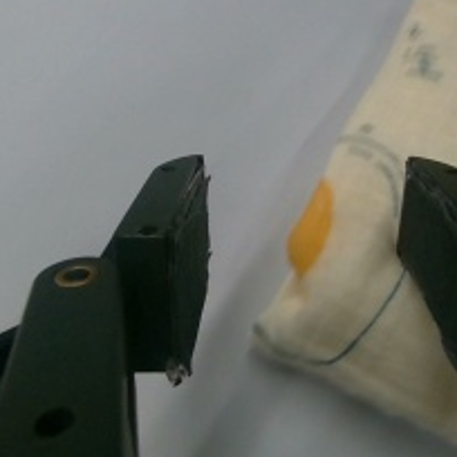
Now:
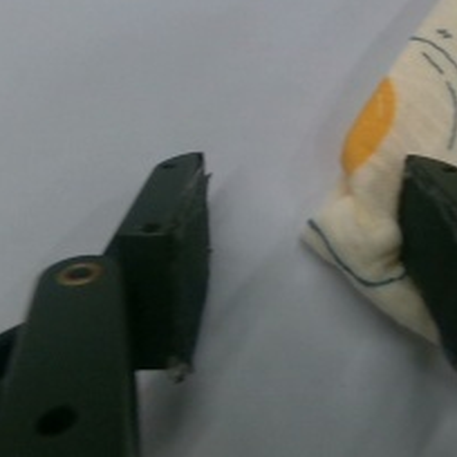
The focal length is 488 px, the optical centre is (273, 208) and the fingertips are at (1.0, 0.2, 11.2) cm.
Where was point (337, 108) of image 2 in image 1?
[275, 218]
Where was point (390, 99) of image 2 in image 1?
[328, 195]
